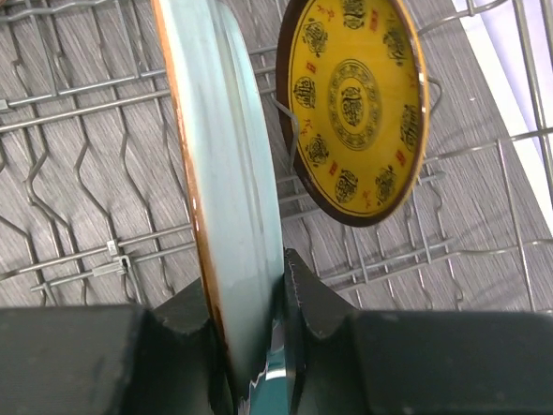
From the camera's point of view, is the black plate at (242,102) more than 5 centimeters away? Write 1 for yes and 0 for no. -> I'd need a view that shows the black plate, and this one doesn't.
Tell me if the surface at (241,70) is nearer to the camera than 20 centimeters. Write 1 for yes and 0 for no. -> 1
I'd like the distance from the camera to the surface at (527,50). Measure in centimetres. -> About 28.0 centimeters.
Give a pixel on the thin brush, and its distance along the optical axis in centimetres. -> There isn't a thin brush in this view.
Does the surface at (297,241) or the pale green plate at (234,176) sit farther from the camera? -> The surface at (297,241).
